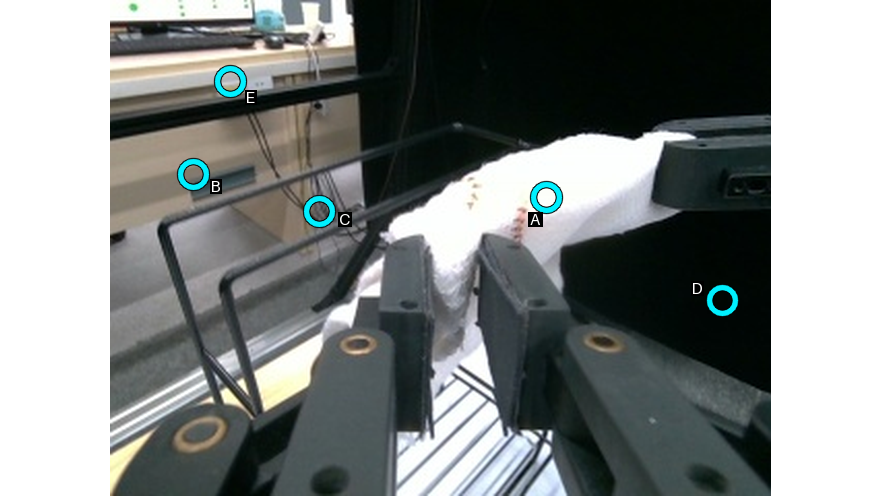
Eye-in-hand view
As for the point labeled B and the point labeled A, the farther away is the point labeled B.
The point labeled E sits 46.6 inches from the camera.
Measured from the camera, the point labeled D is 45.5 inches away.
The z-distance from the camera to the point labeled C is 65.8 inches.
